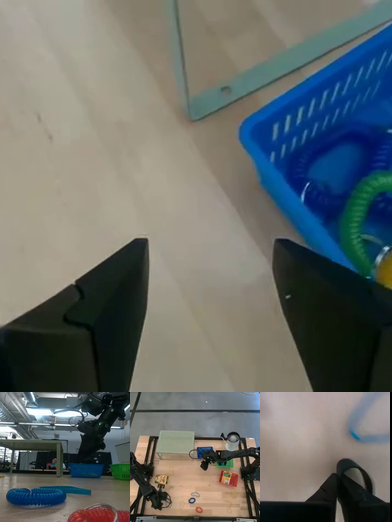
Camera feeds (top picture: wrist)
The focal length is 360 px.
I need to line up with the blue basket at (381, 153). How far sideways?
3.5 in to the right
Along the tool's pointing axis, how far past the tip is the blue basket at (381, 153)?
3.1 in
